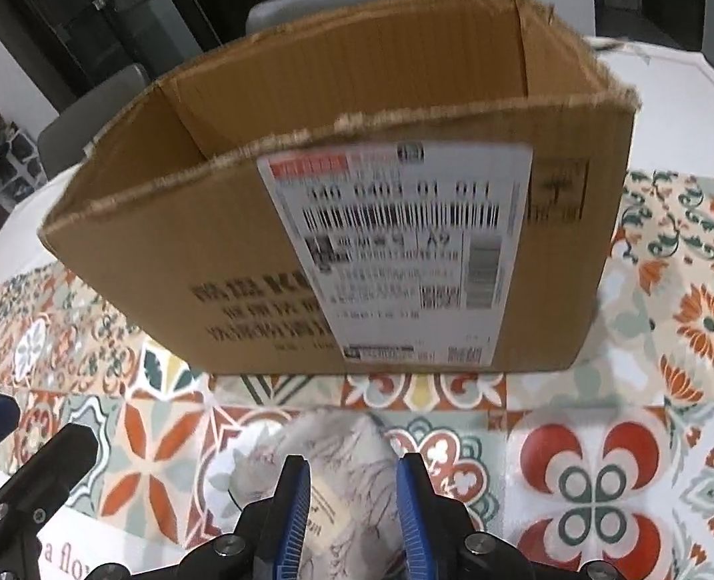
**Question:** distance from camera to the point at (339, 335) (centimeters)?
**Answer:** approximately 18.6 centimeters

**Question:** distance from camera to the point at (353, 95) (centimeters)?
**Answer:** approximately 23.1 centimeters

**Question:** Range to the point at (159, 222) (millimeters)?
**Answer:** approximately 132 millimeters

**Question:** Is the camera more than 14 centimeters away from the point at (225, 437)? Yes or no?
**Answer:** yes

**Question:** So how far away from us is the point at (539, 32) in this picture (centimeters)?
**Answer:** approximately 14.6 centimeters

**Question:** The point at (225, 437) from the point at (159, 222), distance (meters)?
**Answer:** approximately 0.152 meters

